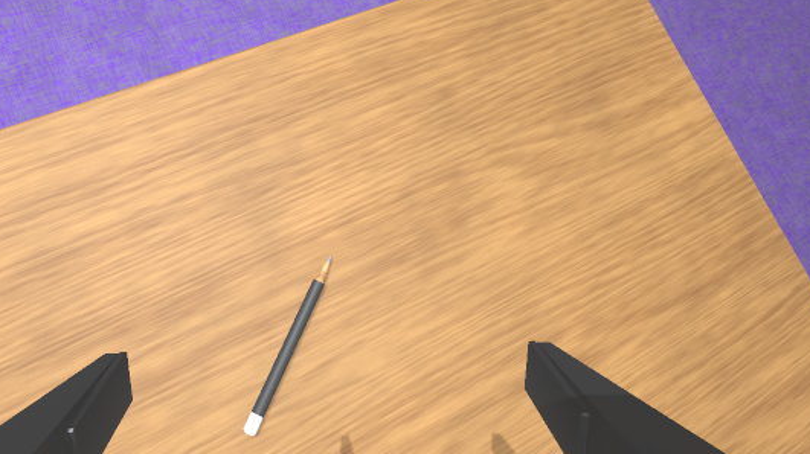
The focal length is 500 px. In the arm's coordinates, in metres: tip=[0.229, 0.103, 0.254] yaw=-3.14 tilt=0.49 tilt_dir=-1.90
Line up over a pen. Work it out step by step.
Pen: pixel (286, 352)
Spot straight below the gripper: (267, 317)
Error right in the picture ≈ 0.011 m
Error up in the picture ≈ -0.021 m
Picture right, in the arm's axes = (cos(yaw), sin(yaw)) = (cos(-3.14), sin(-3.14)) = (-1.000, -0.002)
Picture up, in the arm's axes = (-sin(yaw), cos(yaw)) = (0.002, -1.000)
Move = error right × picture right + error up × picture up = 0.011 × (-1.000, -0.002) + (-0.021) × (0.002, -1.000) = (-0.011, 0.021) m
Goal = tip + move = (0.229, 0.103) + (-0.011, 0.021) = (0.218, 0.124) m
Length of the move = √((-0.011)² + 0.021²) = 0.024 m
Already lined up (within 0.02 m)? 0.024 ≥ 0.02, so no
